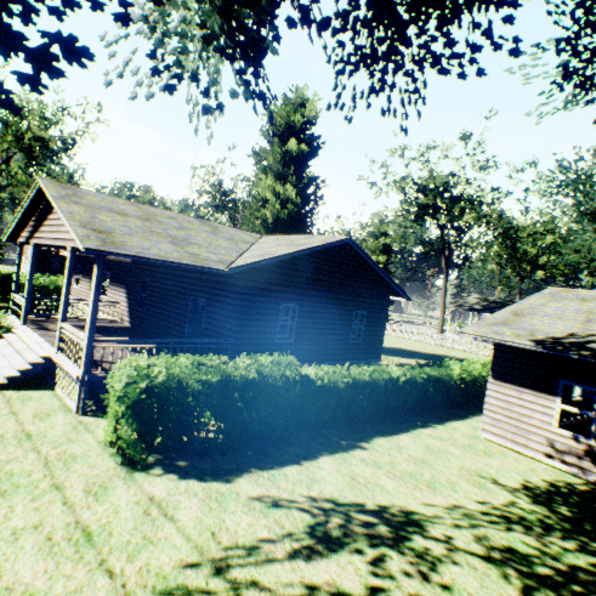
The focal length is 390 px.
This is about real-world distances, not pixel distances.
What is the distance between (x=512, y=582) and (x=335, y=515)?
3.00 meters

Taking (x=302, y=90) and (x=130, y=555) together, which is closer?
(x=130, y=555)

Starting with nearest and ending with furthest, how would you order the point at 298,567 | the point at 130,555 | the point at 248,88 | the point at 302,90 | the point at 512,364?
the point at 130,555 < the point at 298,567 < the point at 248,88 < the point at 512,364 < the point at 302,90

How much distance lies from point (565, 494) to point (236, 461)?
28.0ft

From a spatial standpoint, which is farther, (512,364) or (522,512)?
(512,364)

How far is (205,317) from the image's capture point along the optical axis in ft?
49.3

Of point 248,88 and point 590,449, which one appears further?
point 590,449

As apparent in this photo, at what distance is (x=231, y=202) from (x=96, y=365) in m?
49.8

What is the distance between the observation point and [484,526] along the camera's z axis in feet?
27.5

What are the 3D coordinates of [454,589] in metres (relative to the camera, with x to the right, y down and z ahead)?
(2.39, 4.52, 6.35)

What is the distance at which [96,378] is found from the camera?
10239 millimetres

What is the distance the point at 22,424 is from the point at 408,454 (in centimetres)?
1025

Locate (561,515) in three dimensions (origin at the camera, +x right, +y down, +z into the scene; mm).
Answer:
(5966, 4962, 9498)

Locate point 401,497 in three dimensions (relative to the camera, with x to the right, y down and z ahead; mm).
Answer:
(2244, 4424, 8961)

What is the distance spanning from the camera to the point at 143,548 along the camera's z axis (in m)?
5.88

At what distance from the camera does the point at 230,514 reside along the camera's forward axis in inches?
281

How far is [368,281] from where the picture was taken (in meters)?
19.5

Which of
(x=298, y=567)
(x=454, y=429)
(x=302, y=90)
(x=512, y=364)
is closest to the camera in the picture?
(x=298, y=567)

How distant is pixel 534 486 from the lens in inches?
428

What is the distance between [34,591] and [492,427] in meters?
13.6

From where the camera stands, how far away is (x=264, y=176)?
29.5m

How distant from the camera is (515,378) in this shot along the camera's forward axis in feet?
44.6

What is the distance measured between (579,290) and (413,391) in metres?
8.22
